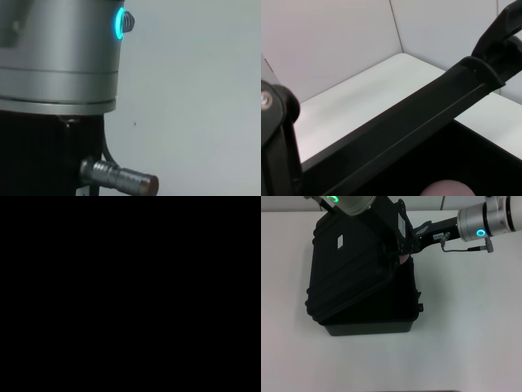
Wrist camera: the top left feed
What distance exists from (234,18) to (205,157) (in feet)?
0.422

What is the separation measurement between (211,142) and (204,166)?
0.84 inches

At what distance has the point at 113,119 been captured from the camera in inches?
19.46

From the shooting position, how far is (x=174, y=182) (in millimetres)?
475

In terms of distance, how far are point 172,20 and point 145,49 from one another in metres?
0.037

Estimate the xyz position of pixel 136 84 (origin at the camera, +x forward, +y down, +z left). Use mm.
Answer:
(504, -12, -5)

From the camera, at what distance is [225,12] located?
52.4 cm

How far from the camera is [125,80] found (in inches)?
19.91

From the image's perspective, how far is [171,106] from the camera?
0.496 m

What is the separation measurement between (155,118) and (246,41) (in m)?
0.104

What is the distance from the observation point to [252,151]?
481 mm

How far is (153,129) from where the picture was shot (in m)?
0.490

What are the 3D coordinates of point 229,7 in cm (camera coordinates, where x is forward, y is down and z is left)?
(52.6, -8.1, -8.8)

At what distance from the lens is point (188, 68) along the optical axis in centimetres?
50.7

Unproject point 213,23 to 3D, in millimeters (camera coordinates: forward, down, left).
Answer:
(521, -66, -73)

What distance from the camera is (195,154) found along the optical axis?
0.482 m
